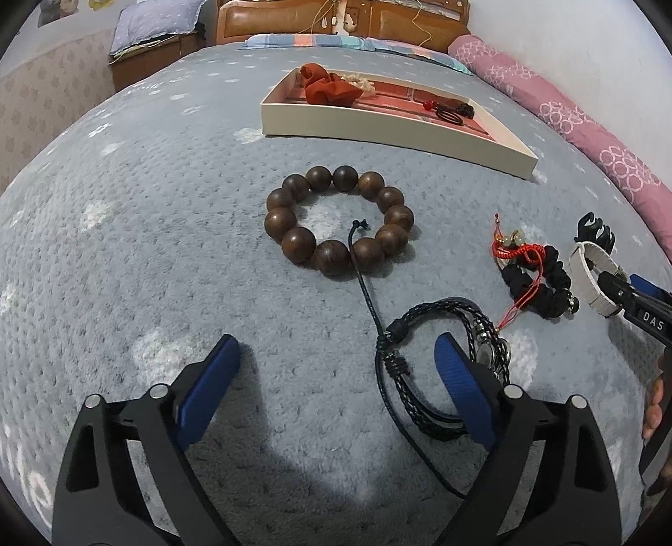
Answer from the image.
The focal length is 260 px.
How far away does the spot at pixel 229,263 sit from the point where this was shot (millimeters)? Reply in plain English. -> The spot at pixel 229,263 has a depth from the camera of 142 millimeters.
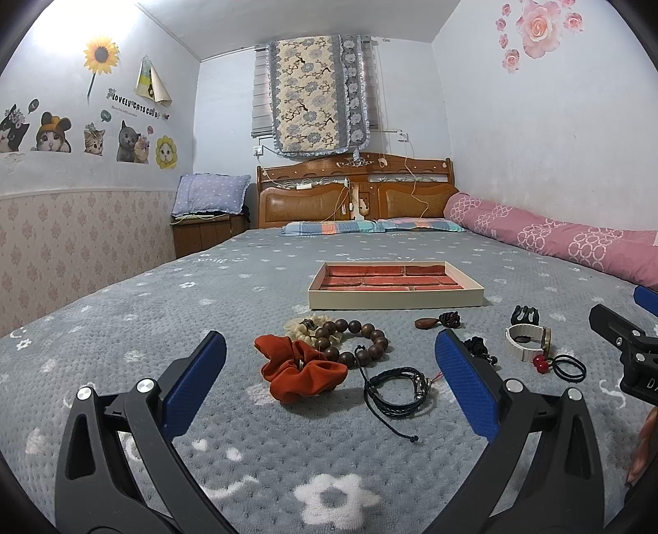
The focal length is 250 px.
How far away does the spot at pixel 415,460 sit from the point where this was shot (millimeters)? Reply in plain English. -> The spot at pixel 415,460 has a depth from the camera of 137 millimeters.
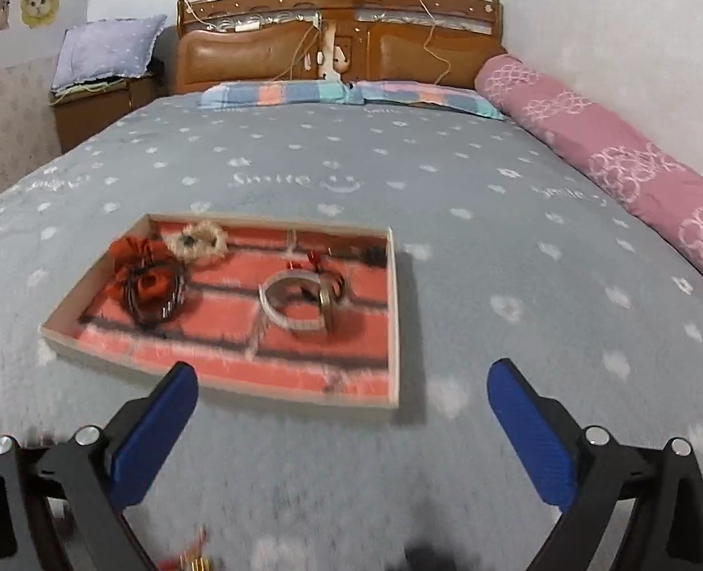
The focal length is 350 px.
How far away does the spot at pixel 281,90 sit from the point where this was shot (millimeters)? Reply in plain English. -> The spot at pixel 281,90 has a depth from the camera of 1247 millimeters.
